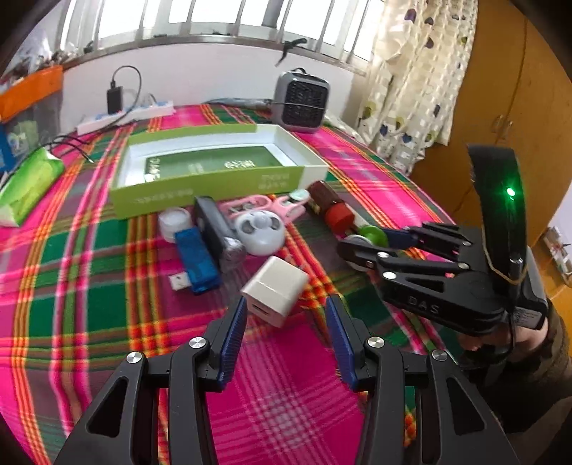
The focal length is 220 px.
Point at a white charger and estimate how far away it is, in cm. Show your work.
Position in the image: (272, 291)
Edges: (257, 315), (288, 263)
Size in pixels = sqrt((288 - 257)^2 + (315 - 263)^2) = 61 px
Real size ≈ 4.2 cm
Distance from the camera = focal length * real size / size in pixels = 220 * 4.2 / 61 = 15.1 cm
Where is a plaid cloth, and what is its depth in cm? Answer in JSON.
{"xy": [304, 412], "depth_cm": 10.3}
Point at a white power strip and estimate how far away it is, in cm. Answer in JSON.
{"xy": [161, 108], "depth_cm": 38.3}
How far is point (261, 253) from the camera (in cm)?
17.9
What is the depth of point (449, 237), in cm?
15.3
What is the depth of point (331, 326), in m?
0.102
